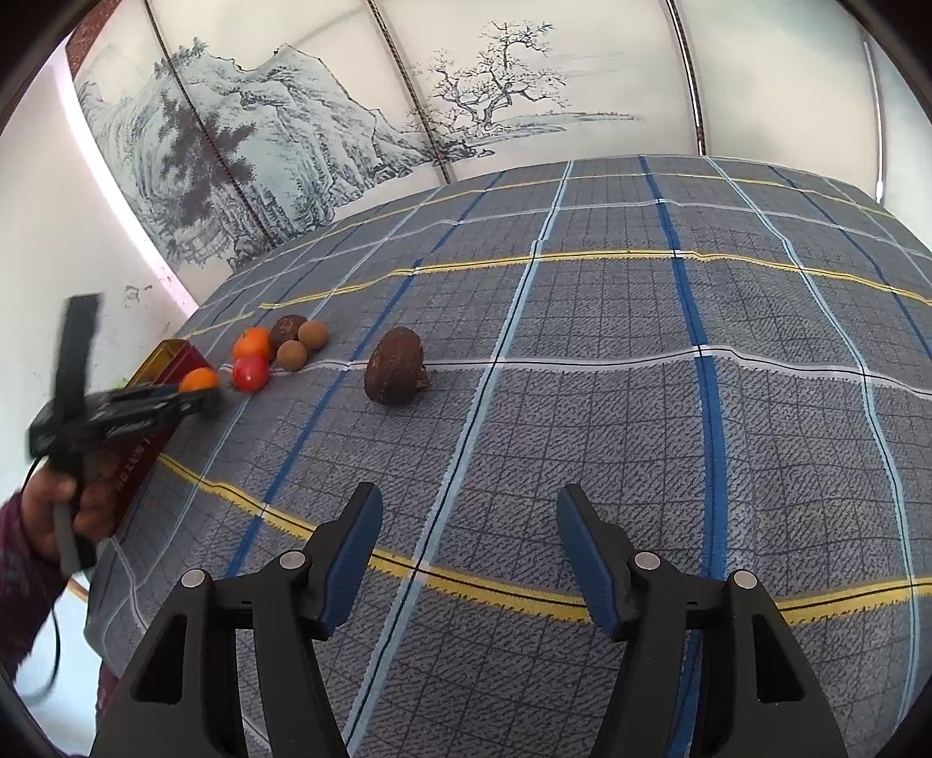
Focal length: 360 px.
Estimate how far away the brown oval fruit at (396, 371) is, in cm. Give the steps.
True span ≈ 4.2 cm
Edge pixels: (396, 326), (396, 406)
Span in the image = 406 - 326 = 80 px
Depth = focal length × true span / span in the image = 360 × 4.2 / 80 = 18.9 cm
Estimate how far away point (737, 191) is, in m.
0.252
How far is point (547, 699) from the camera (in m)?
0.080
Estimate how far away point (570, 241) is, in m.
0.256
